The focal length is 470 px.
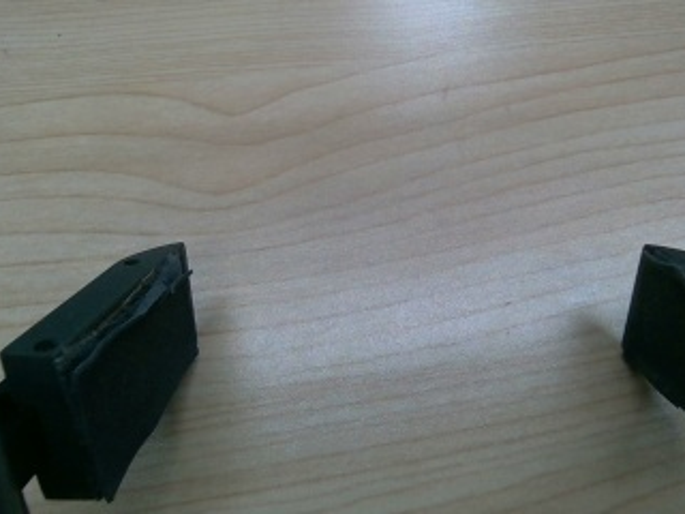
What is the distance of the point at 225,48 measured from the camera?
0.16m

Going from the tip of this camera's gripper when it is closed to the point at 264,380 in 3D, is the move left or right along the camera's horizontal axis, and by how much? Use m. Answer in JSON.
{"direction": "left", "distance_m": 0.033}

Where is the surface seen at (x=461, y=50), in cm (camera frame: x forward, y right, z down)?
(15.7, 4.1, -7.1)

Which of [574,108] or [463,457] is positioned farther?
[574,108]

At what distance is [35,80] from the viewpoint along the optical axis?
0.523 feet

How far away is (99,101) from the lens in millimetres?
154

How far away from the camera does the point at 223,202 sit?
0.445 ft

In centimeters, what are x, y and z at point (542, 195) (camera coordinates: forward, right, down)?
(13.2, 5.8, -1.8)

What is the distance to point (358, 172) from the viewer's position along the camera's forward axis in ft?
0.45

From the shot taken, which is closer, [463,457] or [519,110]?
[463,457]

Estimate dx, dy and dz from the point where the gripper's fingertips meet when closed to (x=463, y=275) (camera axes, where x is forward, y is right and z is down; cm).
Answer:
(1.0, 1.8, -0.3)

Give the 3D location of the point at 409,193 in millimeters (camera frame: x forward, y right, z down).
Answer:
(134, 20, -18)

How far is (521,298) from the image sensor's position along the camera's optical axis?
119 millimetres

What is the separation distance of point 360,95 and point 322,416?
0.10m

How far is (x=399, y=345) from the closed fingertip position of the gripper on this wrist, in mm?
15

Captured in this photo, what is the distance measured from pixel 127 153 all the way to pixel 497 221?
0.370ft

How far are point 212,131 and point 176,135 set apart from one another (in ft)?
0.04

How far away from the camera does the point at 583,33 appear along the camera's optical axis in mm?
155

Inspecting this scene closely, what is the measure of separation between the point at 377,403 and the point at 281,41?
125mm

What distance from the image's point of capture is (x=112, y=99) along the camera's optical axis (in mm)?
154

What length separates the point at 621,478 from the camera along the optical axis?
10.0 centimetres

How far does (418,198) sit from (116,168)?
91 millimetres

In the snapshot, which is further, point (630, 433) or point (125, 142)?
point (125, 142)

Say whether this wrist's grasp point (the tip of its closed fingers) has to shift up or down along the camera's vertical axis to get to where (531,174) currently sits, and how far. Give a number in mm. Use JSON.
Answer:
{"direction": "up", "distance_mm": 32}

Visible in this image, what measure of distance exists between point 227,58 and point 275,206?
62mm
